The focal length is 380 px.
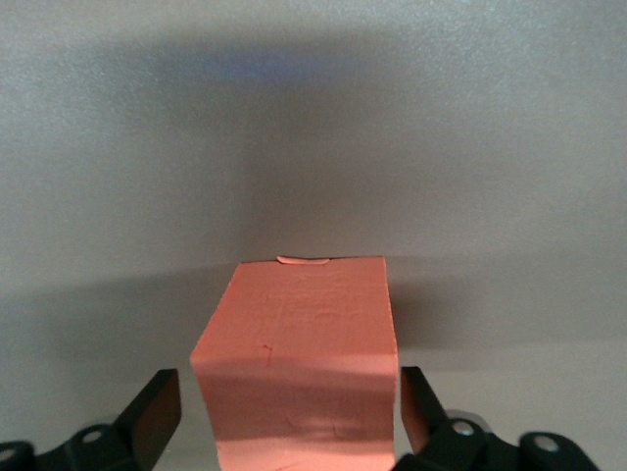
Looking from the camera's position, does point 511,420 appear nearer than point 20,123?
No

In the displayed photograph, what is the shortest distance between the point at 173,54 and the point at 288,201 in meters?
0.065

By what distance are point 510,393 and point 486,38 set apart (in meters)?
0.156

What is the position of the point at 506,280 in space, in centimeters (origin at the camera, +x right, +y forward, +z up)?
(7.8, 15.6, -1.8)

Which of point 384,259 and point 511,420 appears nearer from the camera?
point 384,259

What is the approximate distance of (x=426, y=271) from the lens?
157 millimetres

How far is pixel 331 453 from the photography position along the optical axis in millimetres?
126

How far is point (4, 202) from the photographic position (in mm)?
160

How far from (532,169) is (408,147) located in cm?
4.6

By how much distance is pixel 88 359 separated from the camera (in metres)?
0.194

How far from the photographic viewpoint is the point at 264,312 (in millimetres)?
134

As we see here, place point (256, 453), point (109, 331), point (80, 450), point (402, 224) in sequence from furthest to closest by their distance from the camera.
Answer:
point (109, 331) → point (402, 224) → point (256, 453) → point (80, 450)

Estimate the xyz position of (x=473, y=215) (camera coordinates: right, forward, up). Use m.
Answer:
(0.061, 0.145, 0.008)

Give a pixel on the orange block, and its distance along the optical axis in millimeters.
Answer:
(299, 353), 114 millimeters

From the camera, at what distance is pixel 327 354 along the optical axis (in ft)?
0.368

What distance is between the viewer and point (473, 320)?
0.542 ft

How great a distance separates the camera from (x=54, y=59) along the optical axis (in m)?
0.134

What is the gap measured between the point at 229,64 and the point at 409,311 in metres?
0.122
